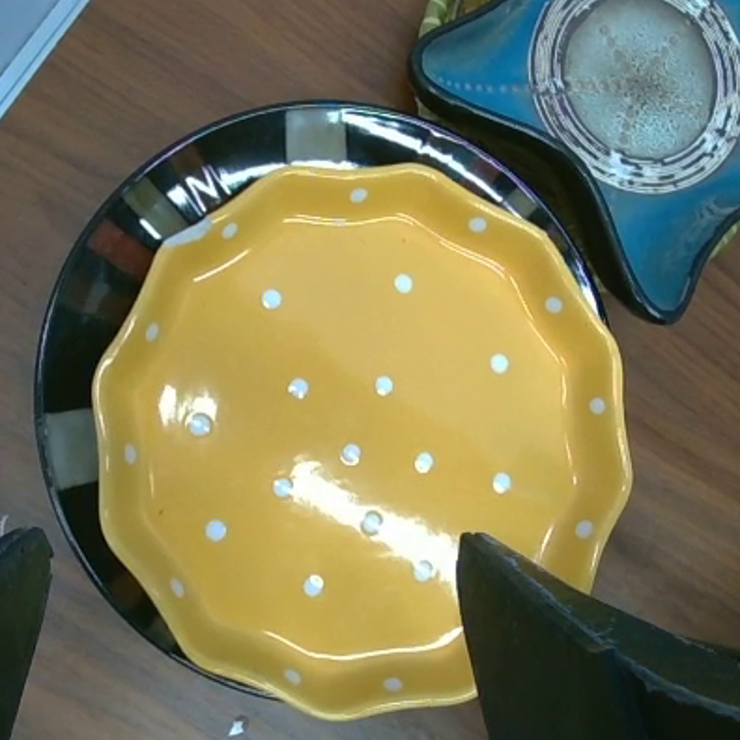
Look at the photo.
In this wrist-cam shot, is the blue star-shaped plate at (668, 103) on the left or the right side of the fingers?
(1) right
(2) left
(1)
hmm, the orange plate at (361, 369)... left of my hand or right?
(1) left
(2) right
(2)
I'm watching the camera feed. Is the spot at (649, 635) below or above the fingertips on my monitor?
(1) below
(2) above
(1)
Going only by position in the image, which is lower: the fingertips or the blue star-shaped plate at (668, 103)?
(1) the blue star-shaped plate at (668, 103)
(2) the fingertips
(2)
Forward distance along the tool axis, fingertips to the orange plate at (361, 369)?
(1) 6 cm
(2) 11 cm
(2)
